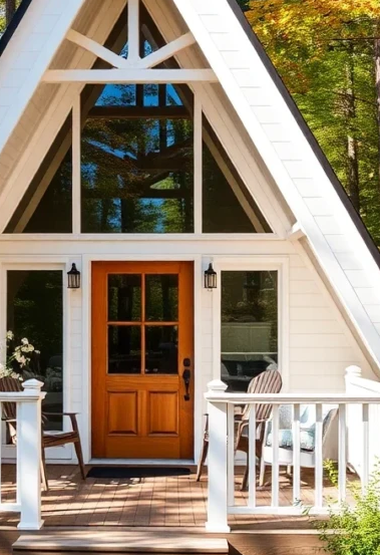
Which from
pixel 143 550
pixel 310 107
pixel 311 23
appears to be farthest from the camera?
pixel 310 107

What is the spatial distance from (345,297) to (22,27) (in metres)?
3.21

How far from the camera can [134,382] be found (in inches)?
281

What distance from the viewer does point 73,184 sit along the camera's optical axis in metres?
7.00

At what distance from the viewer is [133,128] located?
23.3 feet

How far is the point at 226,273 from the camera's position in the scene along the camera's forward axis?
280 inches

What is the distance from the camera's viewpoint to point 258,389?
6.38 metres

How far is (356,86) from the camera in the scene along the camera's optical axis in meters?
15.0

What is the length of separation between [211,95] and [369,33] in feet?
22.8

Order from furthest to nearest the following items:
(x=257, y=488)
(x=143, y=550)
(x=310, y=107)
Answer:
(x=310, y=107)
(x=257, y=488)
(x=143, y=550)

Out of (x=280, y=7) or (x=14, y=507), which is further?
(x=280, y=7)

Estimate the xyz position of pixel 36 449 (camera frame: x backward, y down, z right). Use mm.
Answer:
(-4904, 1163, -1049)

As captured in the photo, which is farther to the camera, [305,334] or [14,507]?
[305,334]

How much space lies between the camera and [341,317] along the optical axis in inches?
278

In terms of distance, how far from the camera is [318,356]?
7.11m

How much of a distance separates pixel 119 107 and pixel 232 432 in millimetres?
3577

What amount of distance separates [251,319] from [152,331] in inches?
38.3

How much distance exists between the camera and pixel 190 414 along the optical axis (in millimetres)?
7139

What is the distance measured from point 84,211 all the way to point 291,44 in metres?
6.19

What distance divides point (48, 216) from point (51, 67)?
147 cm

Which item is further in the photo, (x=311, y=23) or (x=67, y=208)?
(x=311, y=23)

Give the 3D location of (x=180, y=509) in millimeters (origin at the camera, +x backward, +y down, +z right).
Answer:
(-5638, 1759, -80)

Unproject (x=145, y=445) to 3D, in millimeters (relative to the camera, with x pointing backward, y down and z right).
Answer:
(-7162, 1634, -443)
